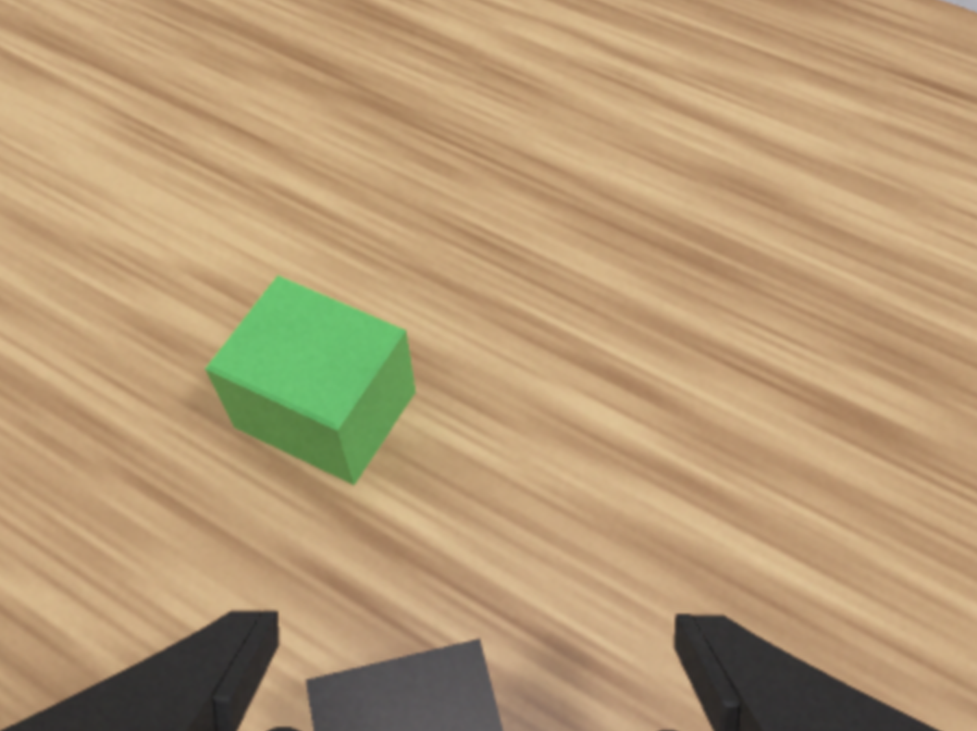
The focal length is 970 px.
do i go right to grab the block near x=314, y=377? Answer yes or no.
No.
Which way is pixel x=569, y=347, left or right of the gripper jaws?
Right, no doubt.
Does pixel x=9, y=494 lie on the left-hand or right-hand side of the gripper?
Left!
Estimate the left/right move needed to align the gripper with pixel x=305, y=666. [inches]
Should be 1.3 in left.
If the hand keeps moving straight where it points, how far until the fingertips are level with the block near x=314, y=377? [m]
0.047 m forward.
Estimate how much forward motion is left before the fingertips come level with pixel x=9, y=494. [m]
It's 0.058 m.
